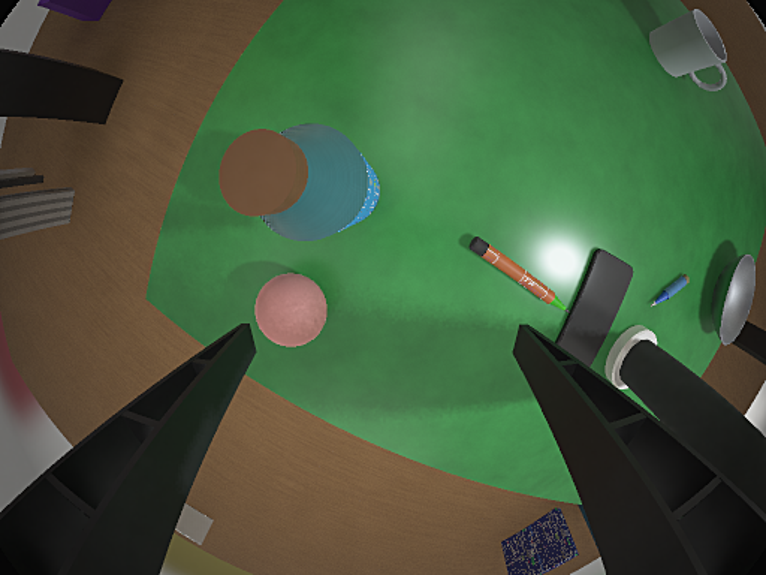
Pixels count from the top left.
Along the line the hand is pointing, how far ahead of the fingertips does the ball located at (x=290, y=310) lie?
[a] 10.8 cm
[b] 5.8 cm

a

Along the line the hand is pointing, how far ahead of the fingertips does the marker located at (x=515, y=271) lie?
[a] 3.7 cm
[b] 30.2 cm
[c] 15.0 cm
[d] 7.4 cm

c

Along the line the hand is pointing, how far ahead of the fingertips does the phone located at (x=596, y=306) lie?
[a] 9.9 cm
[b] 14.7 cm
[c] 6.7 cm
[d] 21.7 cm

b

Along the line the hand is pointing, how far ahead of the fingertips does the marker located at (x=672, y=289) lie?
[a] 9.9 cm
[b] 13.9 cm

b

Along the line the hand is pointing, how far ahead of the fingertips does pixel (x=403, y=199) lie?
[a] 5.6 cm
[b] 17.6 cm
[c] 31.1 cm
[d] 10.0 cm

b

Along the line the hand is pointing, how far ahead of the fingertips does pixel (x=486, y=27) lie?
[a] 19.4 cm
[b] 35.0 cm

a

